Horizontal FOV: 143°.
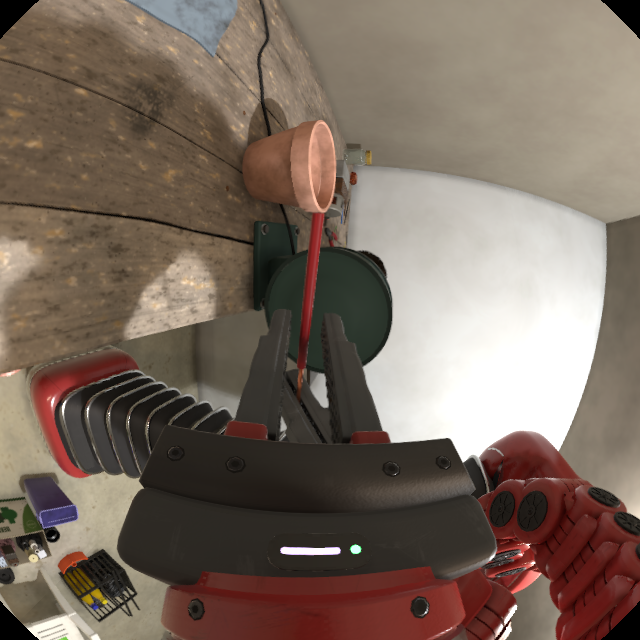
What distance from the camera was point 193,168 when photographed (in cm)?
23.0

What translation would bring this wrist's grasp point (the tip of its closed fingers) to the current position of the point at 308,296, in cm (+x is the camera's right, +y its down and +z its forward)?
(0.3, -1.4, -4.0)

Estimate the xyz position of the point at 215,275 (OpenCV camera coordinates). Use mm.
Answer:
(-137, -58, 315)

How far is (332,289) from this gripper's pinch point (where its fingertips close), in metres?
0.12

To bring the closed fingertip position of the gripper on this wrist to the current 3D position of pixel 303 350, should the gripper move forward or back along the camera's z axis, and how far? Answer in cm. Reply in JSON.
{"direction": "back", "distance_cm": 2.2}

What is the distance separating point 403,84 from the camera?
18.83 inches

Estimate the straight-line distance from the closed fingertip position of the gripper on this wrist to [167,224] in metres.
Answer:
0.19

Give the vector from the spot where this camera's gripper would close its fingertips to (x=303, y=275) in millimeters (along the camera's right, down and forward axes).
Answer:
(-10, -52, 119)

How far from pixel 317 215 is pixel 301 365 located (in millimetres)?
86

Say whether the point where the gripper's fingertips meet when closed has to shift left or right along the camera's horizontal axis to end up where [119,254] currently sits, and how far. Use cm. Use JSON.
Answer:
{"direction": "left", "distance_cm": 16.5}

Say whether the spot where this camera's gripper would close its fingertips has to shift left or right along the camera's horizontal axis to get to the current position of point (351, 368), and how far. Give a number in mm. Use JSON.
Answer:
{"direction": "right", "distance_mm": 23}

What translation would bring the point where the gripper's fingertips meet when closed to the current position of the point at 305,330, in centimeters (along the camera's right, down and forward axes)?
(0.1, 0.4, -3.0)

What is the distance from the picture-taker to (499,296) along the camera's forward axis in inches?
40.75

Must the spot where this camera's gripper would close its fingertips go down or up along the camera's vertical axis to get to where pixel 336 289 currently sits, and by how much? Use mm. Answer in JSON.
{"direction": "up", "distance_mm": 35}

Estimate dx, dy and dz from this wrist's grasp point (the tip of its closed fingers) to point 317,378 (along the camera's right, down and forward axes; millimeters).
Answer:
(-4, 309, 1173)

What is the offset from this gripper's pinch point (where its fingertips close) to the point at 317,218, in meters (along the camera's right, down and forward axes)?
(0.008, -0.047, -0.061)

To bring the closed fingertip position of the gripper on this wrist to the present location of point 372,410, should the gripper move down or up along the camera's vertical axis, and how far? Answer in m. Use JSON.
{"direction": "down", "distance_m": 0.030}

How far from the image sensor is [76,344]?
138mm
